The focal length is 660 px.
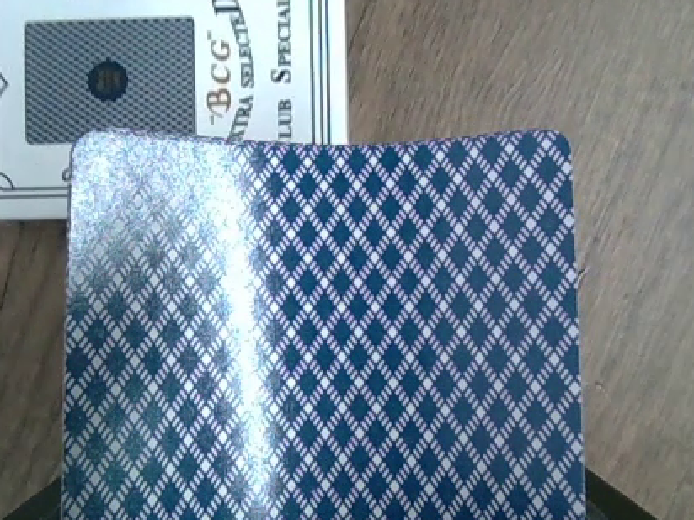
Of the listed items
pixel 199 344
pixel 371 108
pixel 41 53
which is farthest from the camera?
pixel 371 108

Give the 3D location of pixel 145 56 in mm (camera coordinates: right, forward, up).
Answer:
(-47, 150, 47)

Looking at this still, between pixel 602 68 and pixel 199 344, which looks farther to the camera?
pixel 602 68

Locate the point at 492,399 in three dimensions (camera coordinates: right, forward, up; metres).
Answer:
(0.016, 0.075, -0.016)

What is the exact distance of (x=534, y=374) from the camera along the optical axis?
7.6 centimetres

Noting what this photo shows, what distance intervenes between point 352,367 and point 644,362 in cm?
12.4

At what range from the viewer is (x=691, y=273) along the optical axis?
17.3cm

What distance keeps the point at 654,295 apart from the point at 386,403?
0.403 feet

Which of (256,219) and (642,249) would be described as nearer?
(256,219)

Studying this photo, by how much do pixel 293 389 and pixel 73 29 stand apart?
118 millimetres

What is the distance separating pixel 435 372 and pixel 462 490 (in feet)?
0.043

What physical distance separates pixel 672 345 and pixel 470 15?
10.0cm

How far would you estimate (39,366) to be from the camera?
0.557ft

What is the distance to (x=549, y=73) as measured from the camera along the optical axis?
0.172m

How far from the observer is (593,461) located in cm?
17.2

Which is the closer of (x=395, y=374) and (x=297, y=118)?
(x=395, y=374)

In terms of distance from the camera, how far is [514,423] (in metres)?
0.075

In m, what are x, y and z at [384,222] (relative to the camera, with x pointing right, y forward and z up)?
(0.004, 0.078, 0.004)

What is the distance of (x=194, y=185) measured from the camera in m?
0.078

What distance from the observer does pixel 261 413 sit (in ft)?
0.240

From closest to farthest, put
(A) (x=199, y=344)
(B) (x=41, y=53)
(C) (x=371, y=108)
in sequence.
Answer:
1. (A) (x=199, y=344)
2. (B) (x=41, y=53)
3. (C) (x=371, y=108)

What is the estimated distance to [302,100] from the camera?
15.1 cm

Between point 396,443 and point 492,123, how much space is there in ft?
0.381
